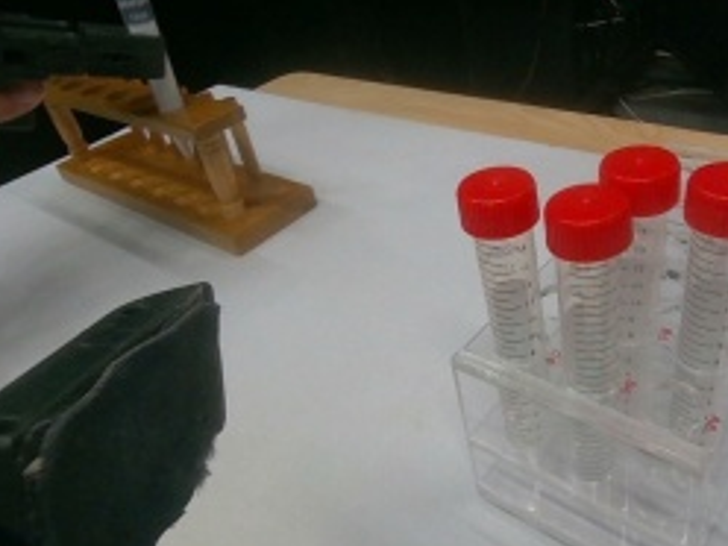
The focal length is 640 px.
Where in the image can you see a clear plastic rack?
(638, 509)

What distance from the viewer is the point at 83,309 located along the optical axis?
0.40m

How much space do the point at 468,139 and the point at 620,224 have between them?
1.141 ft

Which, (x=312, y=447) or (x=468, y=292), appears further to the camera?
(x=468, y=292)

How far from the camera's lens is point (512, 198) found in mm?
154

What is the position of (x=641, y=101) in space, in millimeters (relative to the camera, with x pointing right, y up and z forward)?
(849, 529, 1848)

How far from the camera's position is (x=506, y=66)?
1.55 m

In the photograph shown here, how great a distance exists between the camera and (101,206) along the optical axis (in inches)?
20.14

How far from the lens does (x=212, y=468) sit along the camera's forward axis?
27.7 cm

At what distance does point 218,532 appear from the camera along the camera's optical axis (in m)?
0.25

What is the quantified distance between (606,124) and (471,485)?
0.36 meters

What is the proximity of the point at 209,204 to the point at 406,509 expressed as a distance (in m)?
0.27

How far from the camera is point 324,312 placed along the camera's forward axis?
34.5cm

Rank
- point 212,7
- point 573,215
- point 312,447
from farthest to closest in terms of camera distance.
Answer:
point 212,7 → point 312,447 → point 573,215

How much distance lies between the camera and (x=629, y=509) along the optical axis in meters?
0.18

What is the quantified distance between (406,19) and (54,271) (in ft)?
4.40

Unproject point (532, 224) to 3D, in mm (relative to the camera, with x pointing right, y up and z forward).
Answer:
(44, 12, 160)

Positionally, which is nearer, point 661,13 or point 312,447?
point 312,447
